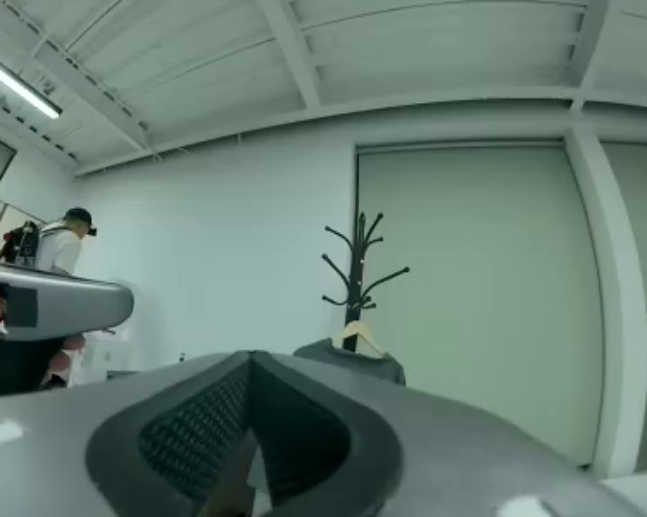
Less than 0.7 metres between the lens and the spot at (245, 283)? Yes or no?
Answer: No
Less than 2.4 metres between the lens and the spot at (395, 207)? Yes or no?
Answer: Yes
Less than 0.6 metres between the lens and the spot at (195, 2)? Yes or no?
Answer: No
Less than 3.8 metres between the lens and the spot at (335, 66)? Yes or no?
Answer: Yes
